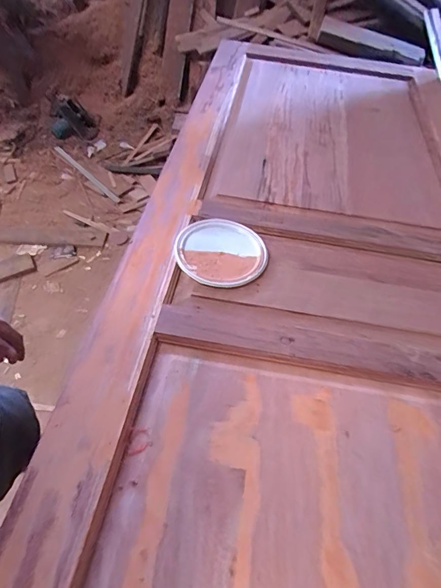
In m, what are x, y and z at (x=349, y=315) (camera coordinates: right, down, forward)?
(0.234, 0.039, 0.716)

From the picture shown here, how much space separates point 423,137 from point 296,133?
0.383 meters

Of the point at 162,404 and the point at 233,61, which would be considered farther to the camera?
the point at 233,61

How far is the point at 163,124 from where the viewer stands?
100.48 inches

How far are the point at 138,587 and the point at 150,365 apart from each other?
0.281 metres

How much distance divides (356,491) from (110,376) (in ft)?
1.234

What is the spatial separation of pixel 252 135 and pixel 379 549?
1008mm

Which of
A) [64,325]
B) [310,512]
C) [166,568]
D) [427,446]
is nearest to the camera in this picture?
[166,568]

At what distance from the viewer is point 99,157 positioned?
2.582m

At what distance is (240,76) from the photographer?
141.1 cm

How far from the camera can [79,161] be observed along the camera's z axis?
2492 millimetres

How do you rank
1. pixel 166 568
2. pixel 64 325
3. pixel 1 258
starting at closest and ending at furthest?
1. pixel 166 568
2. pixel 64 325
3. pixel 1 258

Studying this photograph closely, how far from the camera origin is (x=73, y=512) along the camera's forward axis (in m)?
0.471

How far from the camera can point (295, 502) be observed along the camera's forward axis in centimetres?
50.6

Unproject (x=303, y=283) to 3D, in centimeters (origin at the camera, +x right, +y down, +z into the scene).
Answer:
(16.1, -2.1, 76.2)

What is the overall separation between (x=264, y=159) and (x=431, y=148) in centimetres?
50.3

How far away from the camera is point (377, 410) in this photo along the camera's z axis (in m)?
0.595

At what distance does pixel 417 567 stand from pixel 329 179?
0.828 m

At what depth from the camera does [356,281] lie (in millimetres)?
772

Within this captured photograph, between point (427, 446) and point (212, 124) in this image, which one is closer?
point (427, 446)

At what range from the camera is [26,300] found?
181.9cm

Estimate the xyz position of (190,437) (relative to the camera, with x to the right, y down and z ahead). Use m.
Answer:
(-0.042, 0.200, 0.550)
